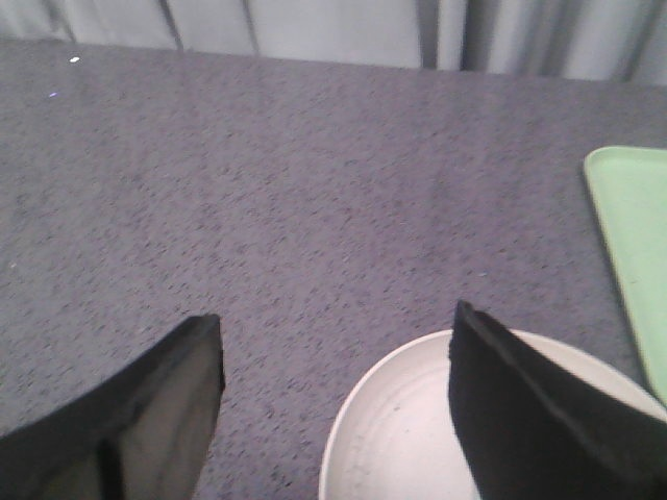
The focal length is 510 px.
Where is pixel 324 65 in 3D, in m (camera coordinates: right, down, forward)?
(-0.011, -0.186, 0.587)

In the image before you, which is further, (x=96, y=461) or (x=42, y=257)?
(x=42, y=257)

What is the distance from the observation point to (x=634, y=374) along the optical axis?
12.64 inches

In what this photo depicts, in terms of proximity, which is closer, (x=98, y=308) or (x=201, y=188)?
(x=98, y=308)

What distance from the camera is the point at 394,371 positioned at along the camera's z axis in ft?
1.001

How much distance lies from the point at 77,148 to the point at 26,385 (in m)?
0.245

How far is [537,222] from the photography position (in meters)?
0.412

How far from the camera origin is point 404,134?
0.494 m

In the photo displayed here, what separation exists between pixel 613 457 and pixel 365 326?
28.9 centimetres

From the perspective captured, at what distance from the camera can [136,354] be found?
1.102 ft

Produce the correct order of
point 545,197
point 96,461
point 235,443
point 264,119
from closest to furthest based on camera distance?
point 96,461 < point 235,443 < point 545,197 < point 264,119

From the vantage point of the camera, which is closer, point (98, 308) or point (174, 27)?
point (98, 308)

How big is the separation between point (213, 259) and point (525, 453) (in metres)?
0.332

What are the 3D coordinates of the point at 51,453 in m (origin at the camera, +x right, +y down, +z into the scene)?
(-0.034, 0.027, 0.062)

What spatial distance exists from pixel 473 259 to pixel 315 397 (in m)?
0.159

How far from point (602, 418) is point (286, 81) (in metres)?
0.534

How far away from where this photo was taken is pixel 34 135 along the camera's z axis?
505 millimetres

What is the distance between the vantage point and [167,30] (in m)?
0.602

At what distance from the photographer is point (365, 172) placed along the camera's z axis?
458mm

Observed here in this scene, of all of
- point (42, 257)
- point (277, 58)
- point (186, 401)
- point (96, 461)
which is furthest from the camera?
point (277, 58)

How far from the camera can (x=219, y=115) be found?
0.523m

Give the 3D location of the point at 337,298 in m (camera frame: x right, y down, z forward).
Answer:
(0.002, 0.051, 0.365)

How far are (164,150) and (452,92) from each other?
301 mm
